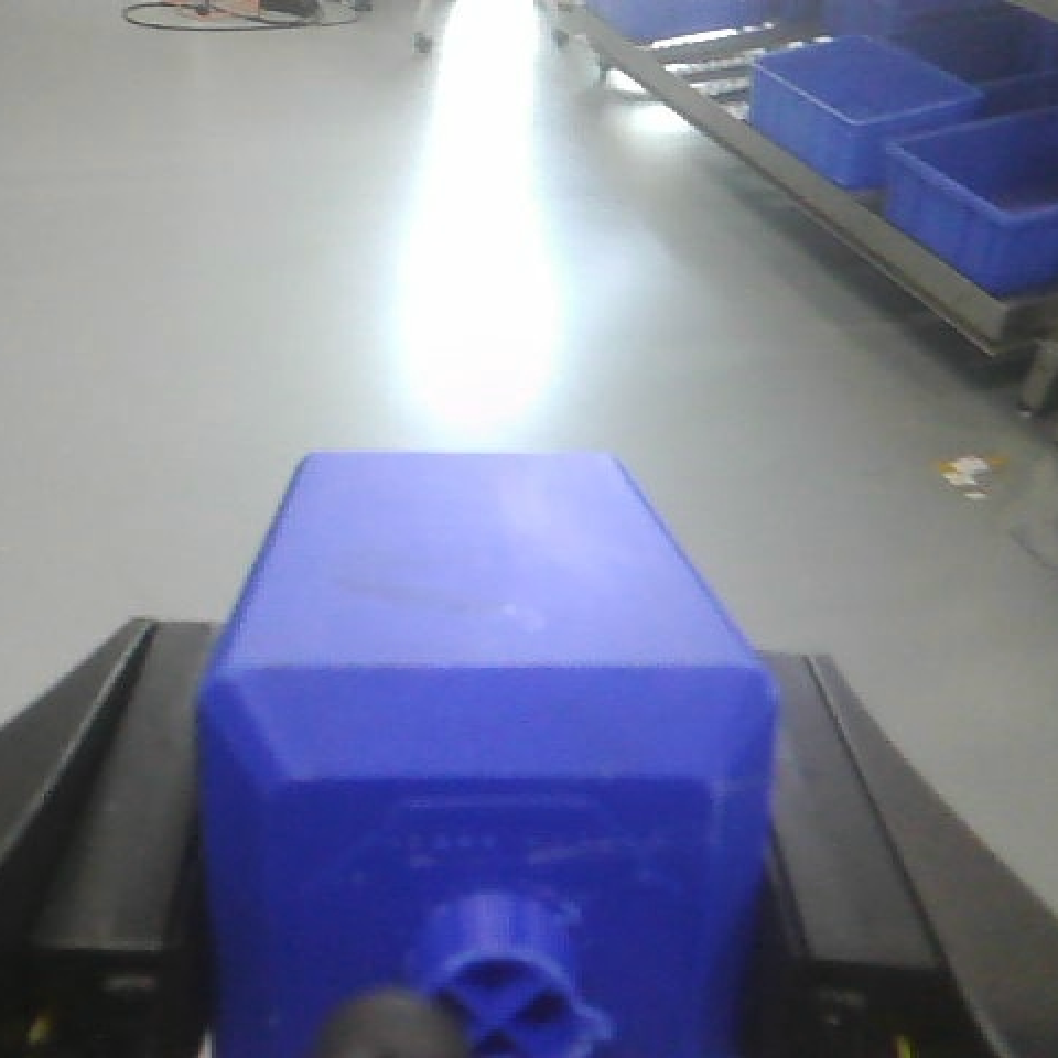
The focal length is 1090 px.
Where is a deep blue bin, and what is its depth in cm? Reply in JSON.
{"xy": [488, 715], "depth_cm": 8.2}
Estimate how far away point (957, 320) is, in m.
1.987
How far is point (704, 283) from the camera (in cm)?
231.5
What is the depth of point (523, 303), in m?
2.194
